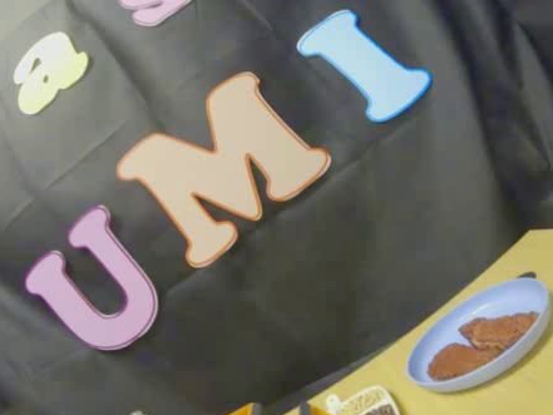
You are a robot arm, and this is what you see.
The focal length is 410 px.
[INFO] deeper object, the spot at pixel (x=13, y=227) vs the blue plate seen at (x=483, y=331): the spot at pixel (x=13, y=227)
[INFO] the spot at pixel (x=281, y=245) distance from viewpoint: 0.779m
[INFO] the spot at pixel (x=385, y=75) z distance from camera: 0.767m
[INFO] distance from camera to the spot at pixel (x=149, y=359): 0.793m
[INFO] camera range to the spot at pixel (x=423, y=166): 0.736m
